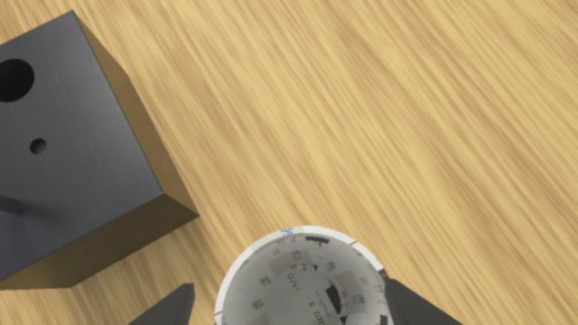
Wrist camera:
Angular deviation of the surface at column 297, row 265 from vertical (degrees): 15
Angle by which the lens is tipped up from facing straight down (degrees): 15
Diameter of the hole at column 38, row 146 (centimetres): 0.8
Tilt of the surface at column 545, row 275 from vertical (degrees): 90
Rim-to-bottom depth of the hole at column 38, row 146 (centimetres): 0.5
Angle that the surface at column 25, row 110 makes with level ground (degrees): 0
